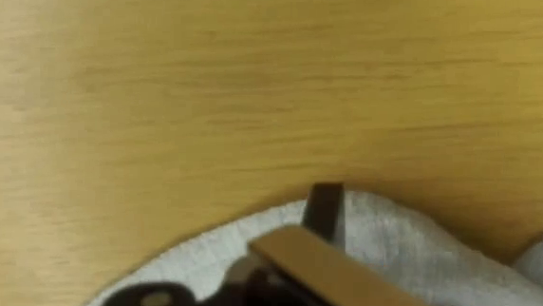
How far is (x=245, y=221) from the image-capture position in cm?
24.5

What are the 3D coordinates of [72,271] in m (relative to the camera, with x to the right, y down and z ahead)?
(-0.071, 0.043, 0.277)

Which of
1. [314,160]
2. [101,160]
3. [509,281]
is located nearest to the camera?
[509,281]

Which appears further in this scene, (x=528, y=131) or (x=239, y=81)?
(x=239, y=81)

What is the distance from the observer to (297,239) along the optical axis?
122 mm

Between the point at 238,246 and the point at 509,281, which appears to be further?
the point at 238,246

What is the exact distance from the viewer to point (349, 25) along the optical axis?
219 mm

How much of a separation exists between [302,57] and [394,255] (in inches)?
2.75

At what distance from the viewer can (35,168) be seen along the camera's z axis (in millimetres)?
273

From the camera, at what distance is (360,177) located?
22.9 centimetres

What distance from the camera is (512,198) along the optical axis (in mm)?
213

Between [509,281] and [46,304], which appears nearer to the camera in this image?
[509,281]

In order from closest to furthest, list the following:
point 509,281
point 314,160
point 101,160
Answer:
1. point 509,281
2. point 314,160
3. point 101,160

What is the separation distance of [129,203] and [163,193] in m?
0.014

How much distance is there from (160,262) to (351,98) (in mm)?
92

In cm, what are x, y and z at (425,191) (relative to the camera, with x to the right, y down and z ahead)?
(5.0, 1.3, 22.3)

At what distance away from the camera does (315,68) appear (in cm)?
22.7

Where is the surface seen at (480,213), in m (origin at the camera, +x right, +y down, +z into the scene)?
(0.067, 0.020, 0.218)

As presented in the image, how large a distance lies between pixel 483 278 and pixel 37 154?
0.165 metres

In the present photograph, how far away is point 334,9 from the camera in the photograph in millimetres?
220

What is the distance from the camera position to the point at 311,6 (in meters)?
0.222

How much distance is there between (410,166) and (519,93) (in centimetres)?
4.2

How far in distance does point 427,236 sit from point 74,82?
0.441 ft
